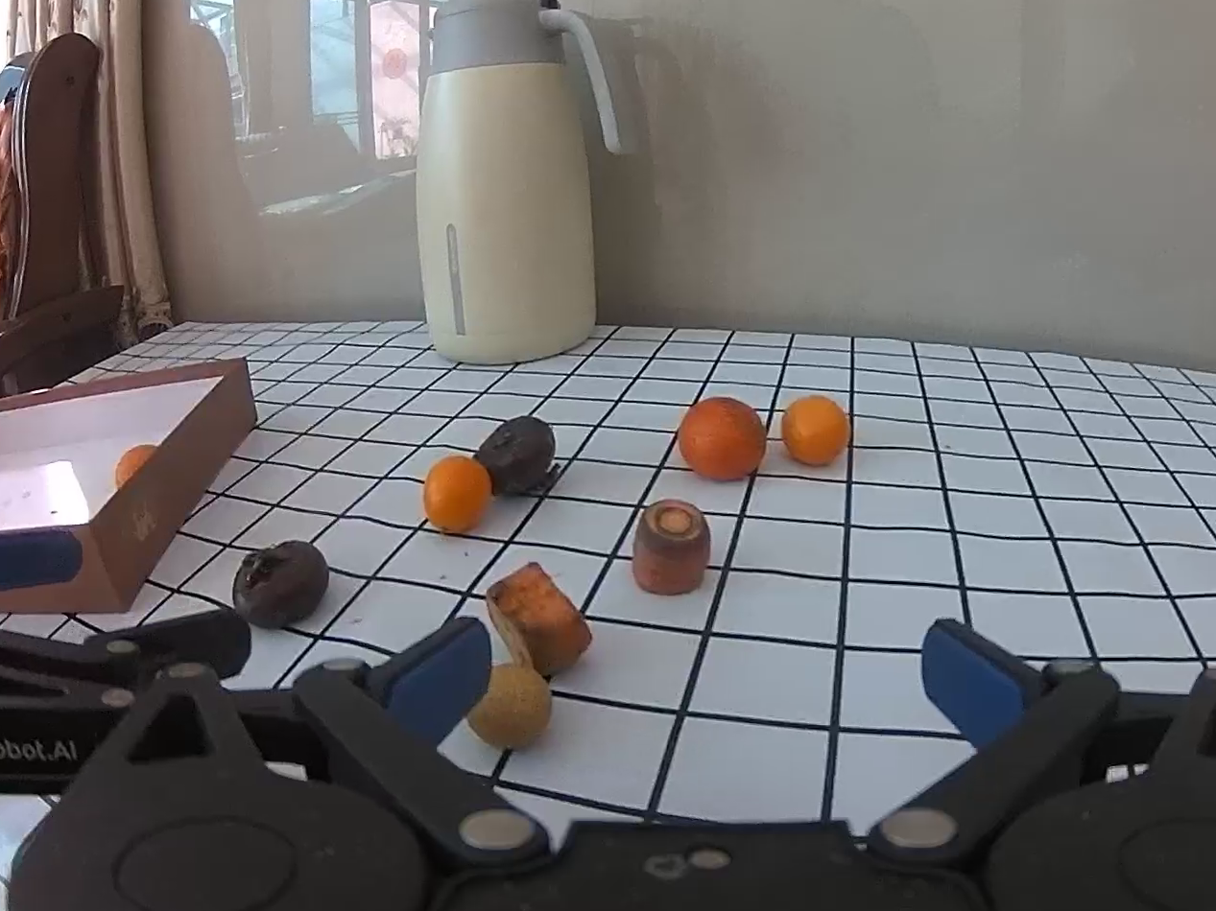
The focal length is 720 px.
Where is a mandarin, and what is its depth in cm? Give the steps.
Pixel: (720, 433)
Edges: (678, 439), (765, 439)
Apparent span = 765 - 678 = 87 px
Actual span ~ 4.1 cm
Distance = focal length * actual span / apparent span = 720 * 4.1 / 87 = 33.9 cm
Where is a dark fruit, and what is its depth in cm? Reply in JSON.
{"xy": [283, 581], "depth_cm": 23.7}
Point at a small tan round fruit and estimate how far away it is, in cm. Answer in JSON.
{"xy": [512, 715], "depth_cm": 18.8}
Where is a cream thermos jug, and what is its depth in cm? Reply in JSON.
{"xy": [507, 244], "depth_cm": 46.5}
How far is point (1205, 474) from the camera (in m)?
0.346
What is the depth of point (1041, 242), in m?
0.513
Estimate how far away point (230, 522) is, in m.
0.309
